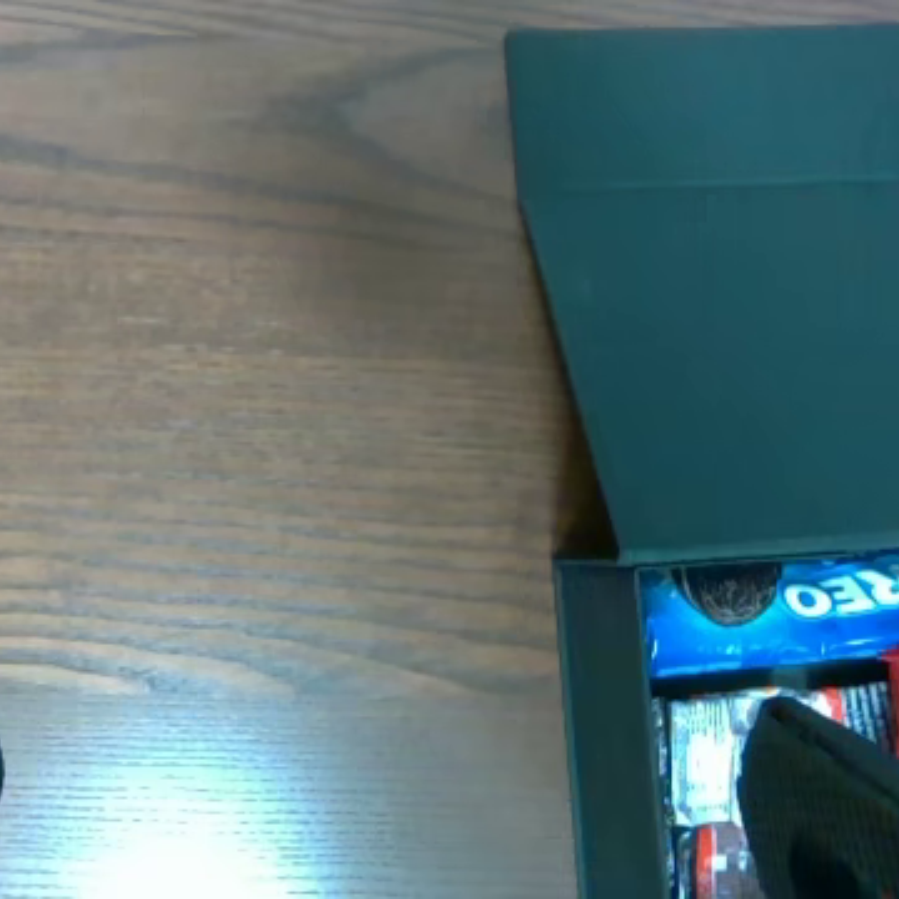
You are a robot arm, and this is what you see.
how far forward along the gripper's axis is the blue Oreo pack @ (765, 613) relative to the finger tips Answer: 0.176 m
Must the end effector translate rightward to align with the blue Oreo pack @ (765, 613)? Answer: Yes
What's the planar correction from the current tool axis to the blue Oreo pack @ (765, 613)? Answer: Right: 0.151 m, then down: 0.117 m
